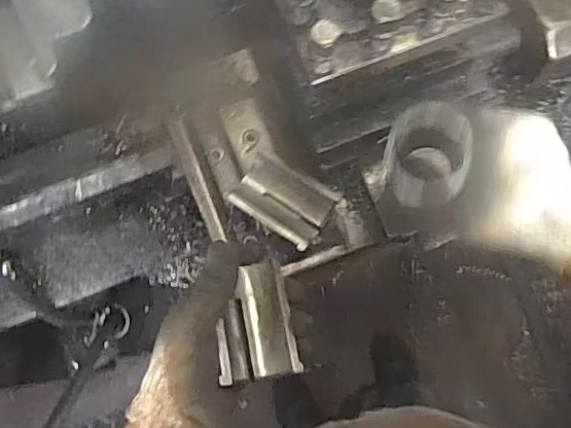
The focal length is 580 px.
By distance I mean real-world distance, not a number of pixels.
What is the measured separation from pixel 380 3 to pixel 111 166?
335mm

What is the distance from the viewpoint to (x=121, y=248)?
0.66 m

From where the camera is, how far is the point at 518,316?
136.4 centimetres

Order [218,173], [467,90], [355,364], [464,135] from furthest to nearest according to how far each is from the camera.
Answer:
[355,364] > [218,173] > [467,90] > [464,135]

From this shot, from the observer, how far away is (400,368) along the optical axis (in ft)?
4.46

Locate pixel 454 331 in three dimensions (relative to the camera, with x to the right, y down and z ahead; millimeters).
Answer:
(414, 289, 1422)

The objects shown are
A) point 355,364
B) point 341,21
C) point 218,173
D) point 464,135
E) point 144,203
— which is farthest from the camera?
point 355,364

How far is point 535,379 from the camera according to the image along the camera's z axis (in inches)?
52.91

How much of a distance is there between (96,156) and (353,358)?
3.190ft

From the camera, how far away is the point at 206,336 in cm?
39.5

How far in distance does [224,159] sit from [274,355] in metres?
0.23

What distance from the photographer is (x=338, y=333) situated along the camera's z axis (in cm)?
142.0

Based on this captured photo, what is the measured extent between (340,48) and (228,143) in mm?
204

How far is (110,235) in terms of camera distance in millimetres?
653

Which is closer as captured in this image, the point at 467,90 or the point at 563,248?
the point at 563,248

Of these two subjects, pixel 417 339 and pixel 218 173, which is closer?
pixel 218 173

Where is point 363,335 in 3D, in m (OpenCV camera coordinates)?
(0.192, 0.299, 1.421)

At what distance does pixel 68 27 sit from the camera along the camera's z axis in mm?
471

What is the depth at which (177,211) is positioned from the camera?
67.0 cm

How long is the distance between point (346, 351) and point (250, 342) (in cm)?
100.9

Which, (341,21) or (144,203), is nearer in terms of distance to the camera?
(341,21)

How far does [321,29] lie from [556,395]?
1.19m

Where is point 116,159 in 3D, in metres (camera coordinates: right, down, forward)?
(-0.173, -0.055, 0.593)
